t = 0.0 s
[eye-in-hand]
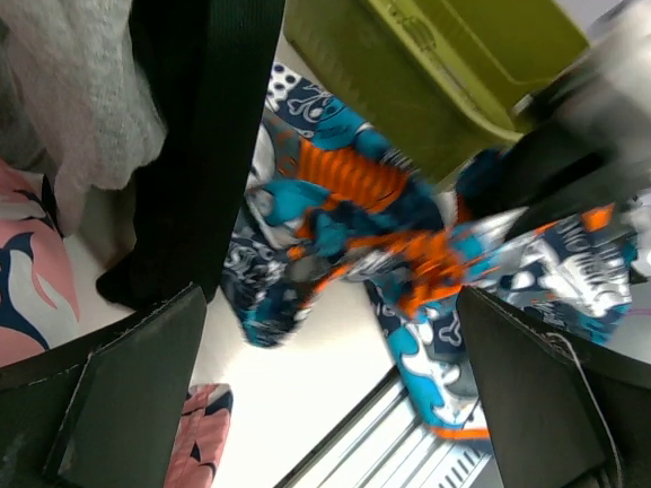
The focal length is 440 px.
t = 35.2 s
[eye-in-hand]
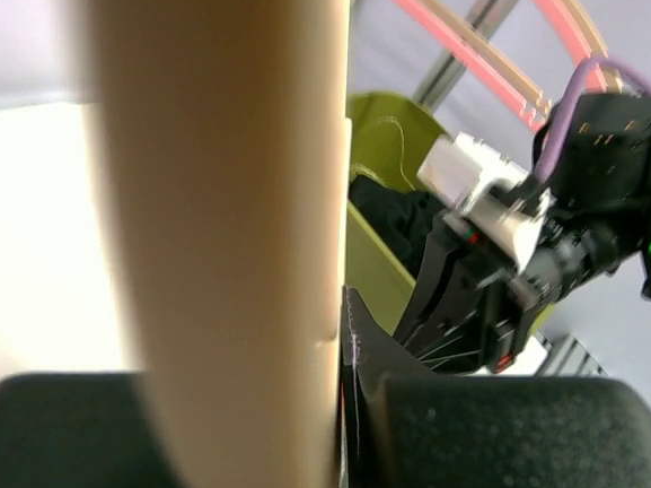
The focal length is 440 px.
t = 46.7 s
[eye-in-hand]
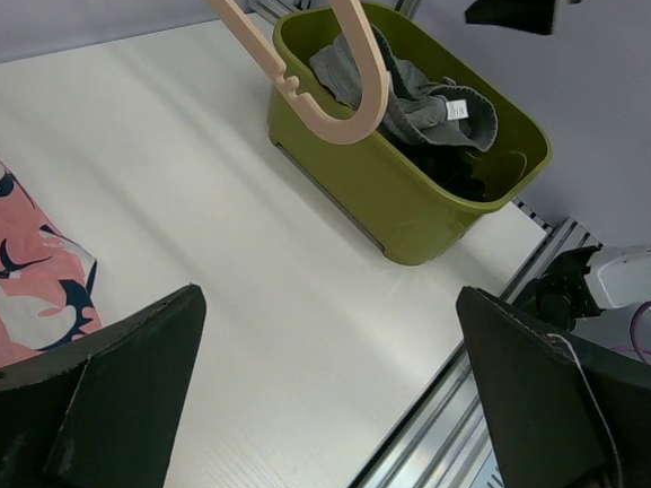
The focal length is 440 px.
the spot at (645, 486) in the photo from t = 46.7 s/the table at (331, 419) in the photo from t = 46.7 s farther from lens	table at (331, 419) in the photo from t = 46.7 s
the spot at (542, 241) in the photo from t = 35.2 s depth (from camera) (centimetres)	26.9
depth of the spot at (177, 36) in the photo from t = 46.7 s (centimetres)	76.8
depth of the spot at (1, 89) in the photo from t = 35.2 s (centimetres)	57.2
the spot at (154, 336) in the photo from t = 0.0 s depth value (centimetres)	10.9
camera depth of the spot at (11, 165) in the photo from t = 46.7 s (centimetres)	52.9
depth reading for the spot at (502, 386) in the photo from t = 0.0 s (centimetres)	11.2
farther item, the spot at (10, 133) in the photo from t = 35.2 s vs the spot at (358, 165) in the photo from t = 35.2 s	spot at (358, 165) in the photo from t = 35.2 s
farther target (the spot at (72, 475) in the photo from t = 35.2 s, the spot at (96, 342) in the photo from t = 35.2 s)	spot at (96, 342) in the photo from t = 35.2 s
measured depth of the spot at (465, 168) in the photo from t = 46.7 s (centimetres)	58.4
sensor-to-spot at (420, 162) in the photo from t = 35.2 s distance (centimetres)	70.6
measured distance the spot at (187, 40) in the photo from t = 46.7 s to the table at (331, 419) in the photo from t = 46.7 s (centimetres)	66.8
